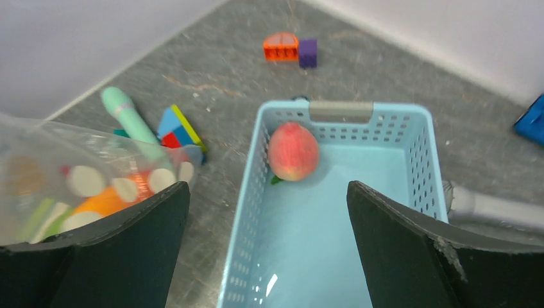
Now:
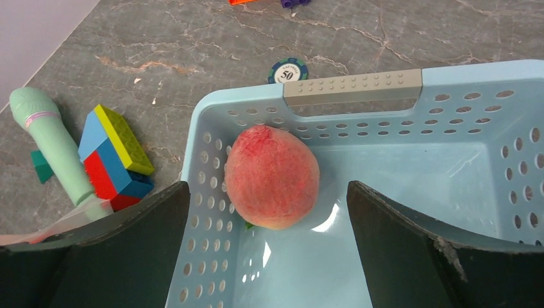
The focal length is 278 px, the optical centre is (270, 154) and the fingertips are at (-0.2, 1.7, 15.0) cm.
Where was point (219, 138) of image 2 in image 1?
[266, 128]
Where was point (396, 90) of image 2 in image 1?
[361, 110]
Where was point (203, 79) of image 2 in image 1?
[245, 100]
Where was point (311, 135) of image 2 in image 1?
[315, 134]
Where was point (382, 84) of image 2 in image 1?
[356, 107]
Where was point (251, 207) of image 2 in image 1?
[286, 160]
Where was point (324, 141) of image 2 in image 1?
[322, 139]
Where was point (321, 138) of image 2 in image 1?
[320, 137]
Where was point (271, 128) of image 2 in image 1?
[298, 124]
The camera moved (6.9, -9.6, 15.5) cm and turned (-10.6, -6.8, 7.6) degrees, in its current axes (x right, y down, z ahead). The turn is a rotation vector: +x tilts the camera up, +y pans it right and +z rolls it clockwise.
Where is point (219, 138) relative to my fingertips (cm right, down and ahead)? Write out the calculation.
Match in image 1: (266, 128)
Lens distortion: small
Without the rotation = (266, 128) rotated by (10.6, 6.8, -7.6) degrees = (292, 73)
Disparity in x = 292 − 219 = 73 px
Pixels from centre = 292 − 270 = 22 px
Depth = (focal length × move right − pixels from centre × move ahead) / disparity = (278 × 6.9 − 22 × 15.5) / 73 = (1918.2 − 341) / 73 = 1577.2 / 73 = 21.6 cm
Right of the camera = (x − centre x) × depth / focal length = (219 − 270) × 21.6 / 278 = -4.0 cm
Down from the camera = (y − centre y) × depth / focal length = (138 − 154) × 21.6 / 278 = -1.2 cm
Offset = (right, down, depth) − fingertips = (-4.0, -1.2, 21.6) − (-0.2, 1.7, 15.0) = (-3.8, -2.9, 6.6) cm
If I closed now, would that point be between the fingertips? no
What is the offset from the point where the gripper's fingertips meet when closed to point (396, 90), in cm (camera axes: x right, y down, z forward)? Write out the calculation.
Match in image 1: (361, 110)
Lens distortion: small
Without the rotation = (361, 110) rotated by (10.6, 6.8, -7.6) degrees = (394, 36)
Disparity in y = 36 − 90 = -54 px
Pixels from centre = 36 − 154 = -118 px
Depth = (focal length × move down − pixels from centre × move ahead) / disparity = (278 × (-9.6) − (-118) × 15.5) / (-54) = (-2668.8 − (-1829)) / (-54) = -839.8 / (-54) = 15.6 cm
Right of the camera = (x − centre x) × depth / focal length = (396 − 270) × 15.6 / 278 = 7.1 cm
Down from the camera = (y − centre y) × depth / focal length = (90 − 154) × 15.6 / 278 = -3.6 cm
Offset = (right, down, depth) − fingertips = (7.1, -3.6, 15.6) − (-0.2, 1.7, 15.0) = (7.3, -5.3, 0.6) cm
If I closed now, would that point be between the fingertips? no
